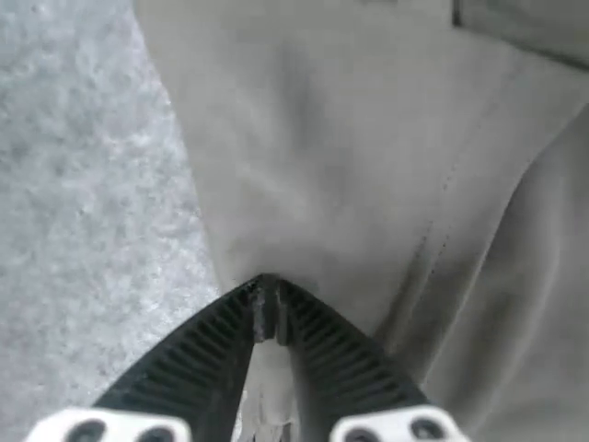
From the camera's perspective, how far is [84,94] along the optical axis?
0.126 m

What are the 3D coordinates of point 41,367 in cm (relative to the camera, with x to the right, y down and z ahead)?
(-10.2, 6.1, 17.1)

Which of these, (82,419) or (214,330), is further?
(214,330)

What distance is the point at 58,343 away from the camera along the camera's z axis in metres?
0.166

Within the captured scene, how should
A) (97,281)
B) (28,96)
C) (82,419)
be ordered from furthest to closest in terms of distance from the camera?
(97,281), (28,96), (82,419)

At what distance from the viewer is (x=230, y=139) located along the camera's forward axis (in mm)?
127

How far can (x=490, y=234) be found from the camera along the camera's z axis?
0.437 ft

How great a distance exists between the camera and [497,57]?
4.77 inches

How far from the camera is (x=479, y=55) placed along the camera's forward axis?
12.1cm

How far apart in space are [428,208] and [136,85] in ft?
0.320

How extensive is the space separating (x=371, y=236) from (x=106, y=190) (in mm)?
89

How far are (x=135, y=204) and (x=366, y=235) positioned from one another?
0.255 ft

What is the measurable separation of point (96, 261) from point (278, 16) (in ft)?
0.340

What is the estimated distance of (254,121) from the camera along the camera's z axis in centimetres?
12.4

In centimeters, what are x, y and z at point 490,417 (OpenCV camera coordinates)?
(7.3, 7.3, 15.2)

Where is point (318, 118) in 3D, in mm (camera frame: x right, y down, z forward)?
(8, -29, 124)

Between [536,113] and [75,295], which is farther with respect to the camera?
[75,295]

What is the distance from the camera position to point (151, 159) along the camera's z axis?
13.4cm

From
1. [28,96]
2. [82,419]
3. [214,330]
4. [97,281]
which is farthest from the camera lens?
[97,281]

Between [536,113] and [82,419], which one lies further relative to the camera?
[536,113]

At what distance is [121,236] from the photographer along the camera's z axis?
0.146 m

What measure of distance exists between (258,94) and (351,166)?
35 mm
